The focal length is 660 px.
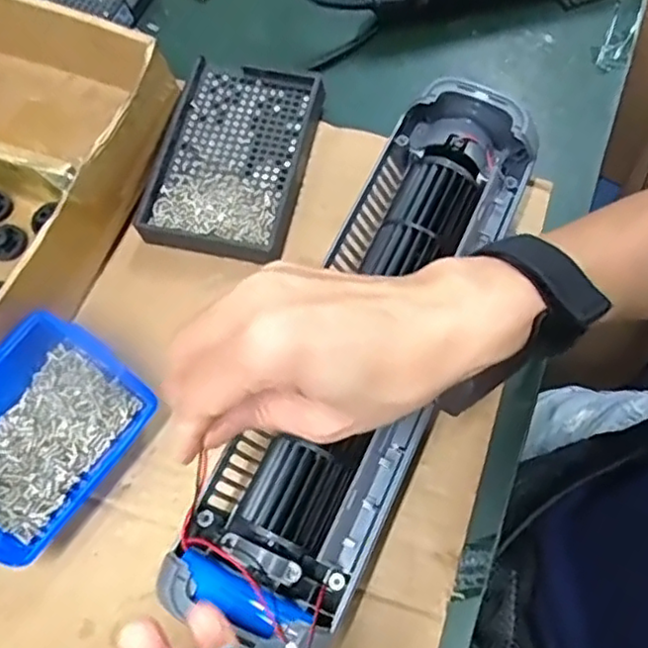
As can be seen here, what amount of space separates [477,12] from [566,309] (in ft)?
1.012

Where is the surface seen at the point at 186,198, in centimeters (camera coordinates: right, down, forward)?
(-8.6, -8.1, 43.1)

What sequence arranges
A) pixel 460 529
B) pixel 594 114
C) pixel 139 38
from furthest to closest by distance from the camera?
pixel 594 114, pixel 139 38, pixel 460 529

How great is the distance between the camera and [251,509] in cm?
33.0

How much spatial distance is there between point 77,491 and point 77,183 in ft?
0.549

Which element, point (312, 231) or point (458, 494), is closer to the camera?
point (458, 494)

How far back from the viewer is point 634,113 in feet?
3.430

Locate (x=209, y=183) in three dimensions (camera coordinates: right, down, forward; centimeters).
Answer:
(-7.3, -9.1, 43.5)

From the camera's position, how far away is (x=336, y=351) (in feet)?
0.805

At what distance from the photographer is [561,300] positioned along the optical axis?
0.262 metres

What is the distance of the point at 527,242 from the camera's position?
0.283m

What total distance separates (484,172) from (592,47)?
0.593 feet

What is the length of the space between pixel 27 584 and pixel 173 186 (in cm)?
23.9

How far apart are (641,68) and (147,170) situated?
0.864 meters

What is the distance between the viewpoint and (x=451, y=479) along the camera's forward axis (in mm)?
374

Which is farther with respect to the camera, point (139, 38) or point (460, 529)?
point (139, 38)

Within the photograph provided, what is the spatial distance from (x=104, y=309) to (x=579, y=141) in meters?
0.336

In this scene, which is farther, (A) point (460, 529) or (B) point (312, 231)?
(B) point (312, 231)

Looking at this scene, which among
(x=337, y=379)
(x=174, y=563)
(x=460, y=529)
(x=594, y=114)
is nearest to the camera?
(x=337, y=379)

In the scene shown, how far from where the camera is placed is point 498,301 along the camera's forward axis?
26.3 cm

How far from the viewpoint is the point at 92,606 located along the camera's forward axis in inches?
14.40

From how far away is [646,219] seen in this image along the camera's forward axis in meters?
0.309

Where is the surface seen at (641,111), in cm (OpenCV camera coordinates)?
(52.6, -35.3, 103.5)
